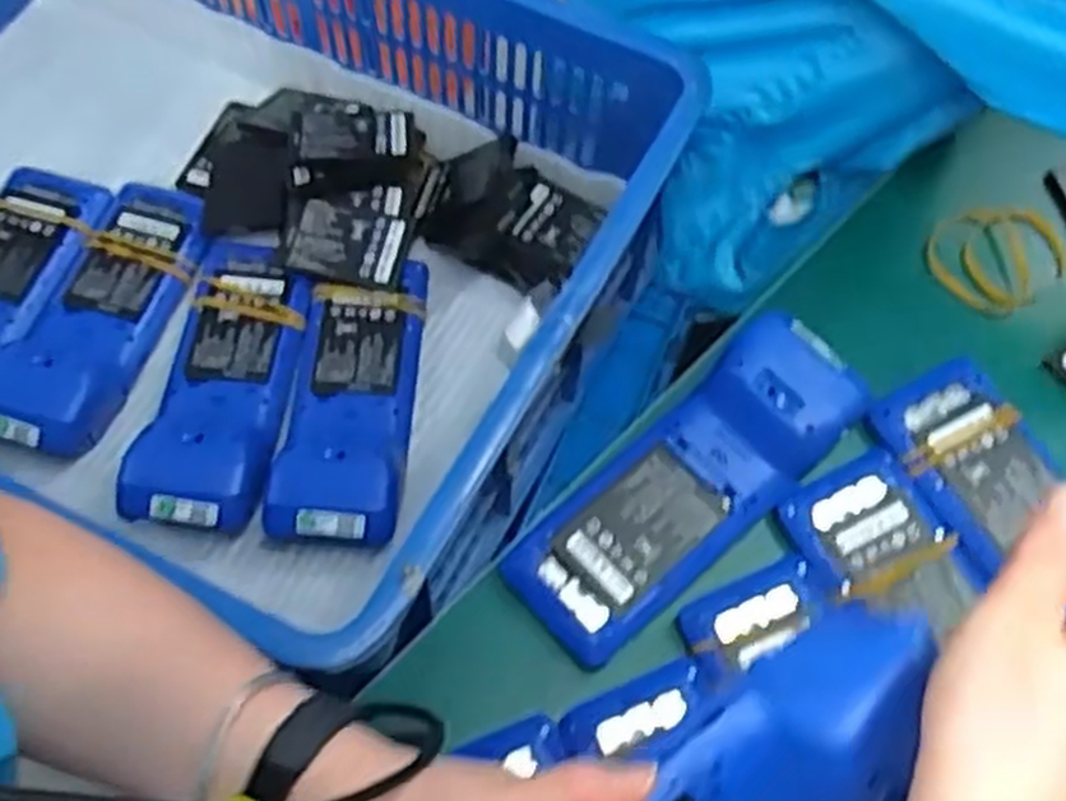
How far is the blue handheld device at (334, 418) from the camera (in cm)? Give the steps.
Edges: (375, 306), (323, 541)
Actual size ≈ 15.9 cm
Apparent size = √((375 − 323)² + (541 − 306)²) = 241 px
Focal length ≈ 1010 px
Distance = focal length × actual size / apparent size = 1010 × 15.9 / 241 = 66.6 cm
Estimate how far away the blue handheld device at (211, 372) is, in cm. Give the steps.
Edges: (269, 247), (176, 524)
Actual size ≈ 19.3 cm
Apparent size = √((269 − 176)² + (524 − 247)²) = 292 px
Distance = focal length × actual size / apparent size = 1010 × 19.3 / 292 = 66.8 cm
